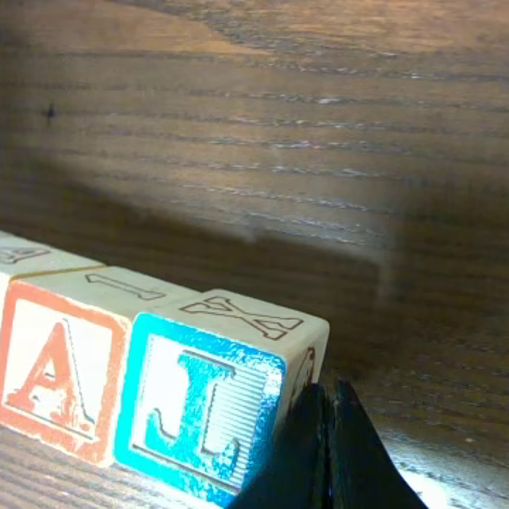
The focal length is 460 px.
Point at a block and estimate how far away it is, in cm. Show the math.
Location: (71, 310)
Edge pixels: (37, 438), (113, 268)
Size in pixels = √((113 - 37)² + (438 - 268)²) = 186 px
Physical size ≈ 3.6 cm
Depth = focal length × physical size / size in pixels = 460 × 3.6 / 186 = 8.9 cm
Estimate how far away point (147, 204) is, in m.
0.115
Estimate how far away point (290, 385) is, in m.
0.080
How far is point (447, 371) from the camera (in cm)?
9.8
